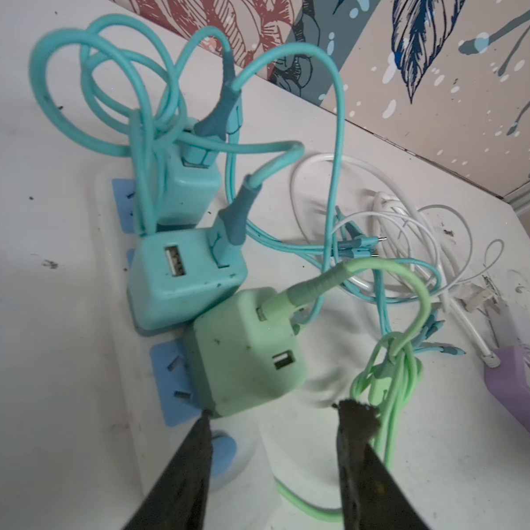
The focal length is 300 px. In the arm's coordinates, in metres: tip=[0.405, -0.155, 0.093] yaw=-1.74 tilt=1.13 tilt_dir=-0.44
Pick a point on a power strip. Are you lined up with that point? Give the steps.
Power strip: at (166, 390)
Going straight down, the gripper lands at: (191, 448)
Gap right in the picture ≈ -0.023 m
Gap up in the picture ≈ 0.019 m
Picture right, in the arm's axes = (cos(yaw), sin(yaw)) = (cos(-1.74), sin(-1.74)) = (-0.168, -0.986)
Picture up, in the arm's axes = (-sin(yaw), cos(yaw)) = (0.986, -0.168)
Move = gap right · picture right + gap up · picture up = -0.023 · (-0.168, -0.986) + 0.019 · (0.986, -0.168) = (0.023, 0.019) m
Goal = tip + move = (0.405, -0.155) + (0.023, 0.019) = (0.428, -0.136) m
Length of the move = √(0.023² + 0.019²) = 0.030 m
Lined up (within 0.02 m)? 0.030 ≥ 0.02, so no
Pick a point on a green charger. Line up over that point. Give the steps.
Green charger: at (244, 353)
Going straight down, the gripper lands at: (191, 448)
Gap right in the picture ≈ -0.003 m
Gap up in the picture ≈ 0.027 m
Picture right, in the arm's axes = (cos(yaw), sin(yaw)) = (cos(-1.74), sin(-1.74)) = (-0.168, -0.986)
Picture up, in the arm's axes = (-sin(yaw), cos(yaw)) = (0.986, -0.168)
Move = gap right · picture right + gap up · picture up = -0.003 · (-0.168, -0.986) + 0.027 · (0.986, -0.168) = (0.027, -0.002) m
Goal = tip + move = (0.405, -0.155) + (0.027, -0.002) = (0.432, -0.157) m
Length of the move = √(0.027² + (-0.002)²) = 0.027 m
Lined up to begin with (within 0.02 m)? 0.027 ≥ 0.02, so no
